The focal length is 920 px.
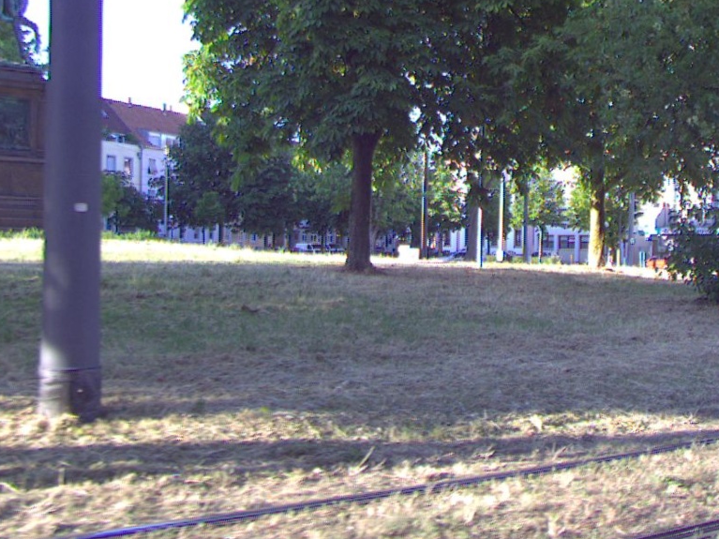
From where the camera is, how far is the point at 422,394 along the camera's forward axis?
8.08 meters

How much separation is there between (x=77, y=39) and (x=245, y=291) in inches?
342

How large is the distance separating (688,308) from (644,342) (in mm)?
4451

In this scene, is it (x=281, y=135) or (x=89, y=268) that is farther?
(x=281, y=135)

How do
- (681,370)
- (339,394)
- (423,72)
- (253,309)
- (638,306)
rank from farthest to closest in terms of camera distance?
(423,72) > (638,306) > (253,309) > (681,370) > (339,394)

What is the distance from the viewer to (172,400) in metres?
7.56

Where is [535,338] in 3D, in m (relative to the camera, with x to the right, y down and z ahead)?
(2.18, 0.82, 11.29)

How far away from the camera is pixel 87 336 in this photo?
676 centimetres

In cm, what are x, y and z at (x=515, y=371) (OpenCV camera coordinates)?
(159, 99, 933)

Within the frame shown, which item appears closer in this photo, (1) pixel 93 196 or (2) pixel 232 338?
(1) pixel 93 196

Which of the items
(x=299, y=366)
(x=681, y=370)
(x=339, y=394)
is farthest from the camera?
(x=681, y=370)

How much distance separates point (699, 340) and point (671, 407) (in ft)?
13.4

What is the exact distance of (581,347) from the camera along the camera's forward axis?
11.0 metres

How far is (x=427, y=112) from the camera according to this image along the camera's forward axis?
18.8 metres

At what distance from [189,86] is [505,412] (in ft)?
58.4

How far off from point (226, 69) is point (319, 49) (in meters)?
4.52

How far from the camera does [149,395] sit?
302 inches

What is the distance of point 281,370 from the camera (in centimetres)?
872

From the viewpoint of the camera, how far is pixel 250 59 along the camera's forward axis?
21.0 metres

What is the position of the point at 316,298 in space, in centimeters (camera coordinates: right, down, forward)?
(-67, 43, 1468)

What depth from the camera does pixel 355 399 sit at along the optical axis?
775 centimetres

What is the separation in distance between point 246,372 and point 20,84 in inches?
1102
